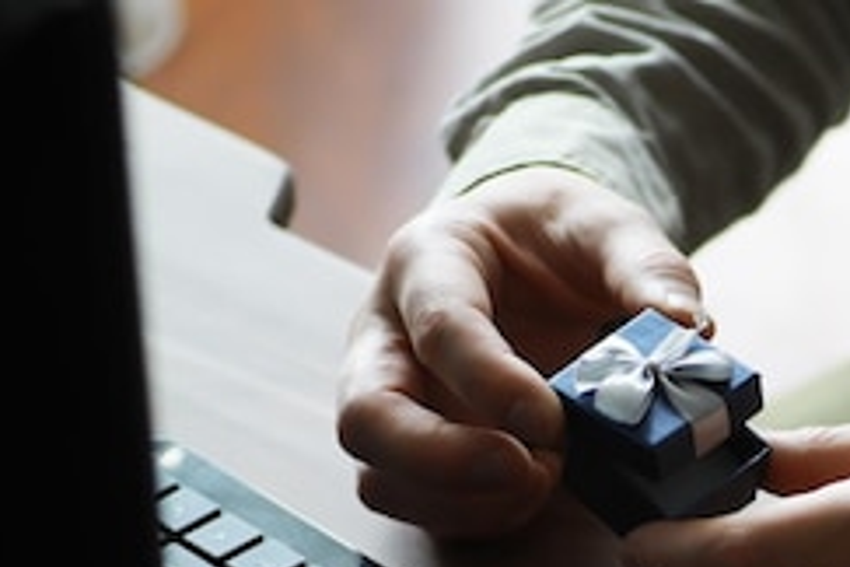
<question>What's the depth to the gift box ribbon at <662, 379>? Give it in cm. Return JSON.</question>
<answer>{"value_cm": 134.8}</answer>
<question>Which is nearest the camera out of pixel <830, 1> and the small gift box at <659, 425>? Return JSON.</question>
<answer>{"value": "small gift box at <659, 425>"}</answer>
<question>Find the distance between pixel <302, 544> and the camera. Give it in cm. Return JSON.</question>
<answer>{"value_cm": 139.9}</answer>
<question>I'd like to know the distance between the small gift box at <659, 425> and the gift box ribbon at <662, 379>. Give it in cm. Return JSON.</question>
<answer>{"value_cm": 1.5}</answer>
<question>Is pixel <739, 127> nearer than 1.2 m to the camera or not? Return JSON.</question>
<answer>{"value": false}</answer>
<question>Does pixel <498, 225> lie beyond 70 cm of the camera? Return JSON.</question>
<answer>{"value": true}</answer>
